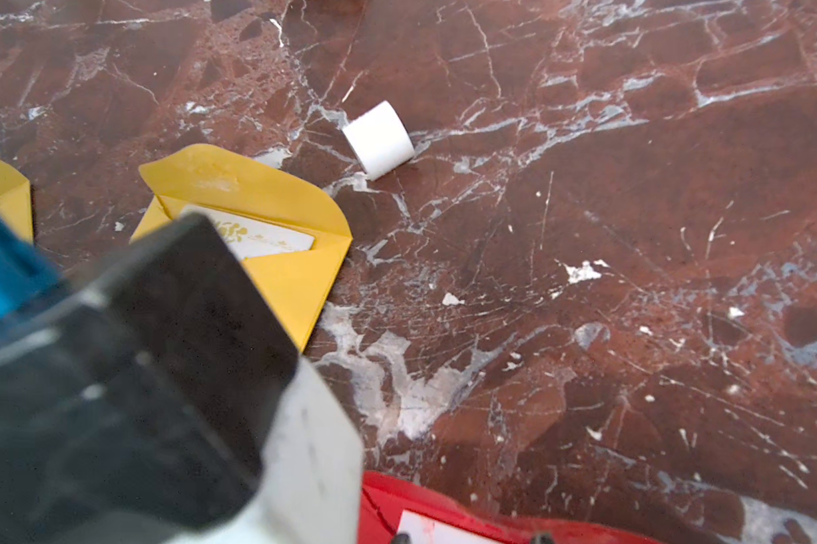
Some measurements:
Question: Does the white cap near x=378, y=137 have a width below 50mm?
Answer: Yes.

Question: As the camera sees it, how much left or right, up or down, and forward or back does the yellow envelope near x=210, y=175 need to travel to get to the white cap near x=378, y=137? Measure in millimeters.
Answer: right by 69 / up by 15 / back by 0

